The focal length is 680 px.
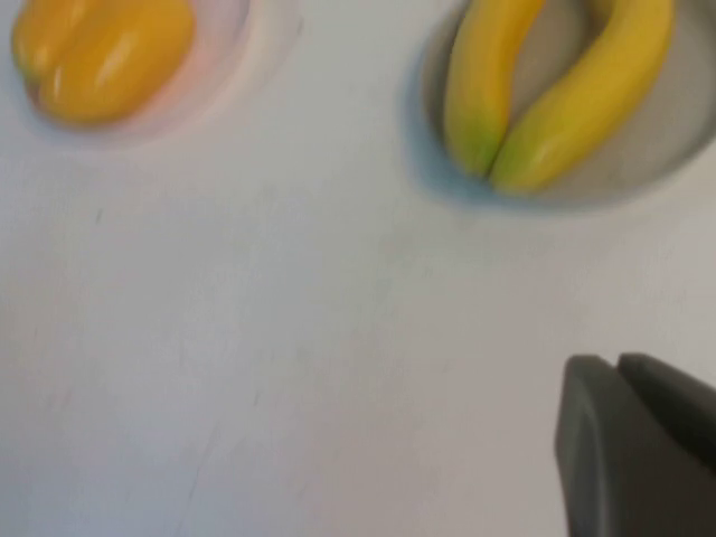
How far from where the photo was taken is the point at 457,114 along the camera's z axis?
1.227 ft

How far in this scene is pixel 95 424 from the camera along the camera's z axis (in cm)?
37.4

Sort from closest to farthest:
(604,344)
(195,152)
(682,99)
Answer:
1. (604,344)
2. (682,99)
3. (195,152)

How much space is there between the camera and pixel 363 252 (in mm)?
396

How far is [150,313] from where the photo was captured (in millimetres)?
405

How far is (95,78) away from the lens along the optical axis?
457mm

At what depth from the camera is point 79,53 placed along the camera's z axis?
45.6cm

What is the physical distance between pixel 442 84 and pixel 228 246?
171mm

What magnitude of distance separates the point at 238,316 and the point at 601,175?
0.22 m

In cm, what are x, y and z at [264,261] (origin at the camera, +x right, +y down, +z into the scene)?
(-5.5, -1.3, 40.7)

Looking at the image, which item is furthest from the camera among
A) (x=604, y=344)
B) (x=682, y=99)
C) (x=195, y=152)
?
(x=195, y=152)

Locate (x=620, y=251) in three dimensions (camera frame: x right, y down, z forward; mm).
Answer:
(140, -17, 362)

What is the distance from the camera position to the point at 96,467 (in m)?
0.36

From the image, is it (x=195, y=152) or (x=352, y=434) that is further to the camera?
(x=195, y=152)

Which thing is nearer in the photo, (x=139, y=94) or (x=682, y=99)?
(x=682, y=99)

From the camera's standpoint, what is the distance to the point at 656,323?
13.38 inches

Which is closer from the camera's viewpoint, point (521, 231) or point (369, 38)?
point (521, 231)

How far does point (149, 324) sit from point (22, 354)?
0.08 m

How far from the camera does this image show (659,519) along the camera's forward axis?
2.89 inches

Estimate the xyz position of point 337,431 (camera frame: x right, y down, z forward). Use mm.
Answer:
(-9, 75, 345)

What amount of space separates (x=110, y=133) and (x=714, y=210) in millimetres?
393

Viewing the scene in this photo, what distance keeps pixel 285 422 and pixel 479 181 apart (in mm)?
178
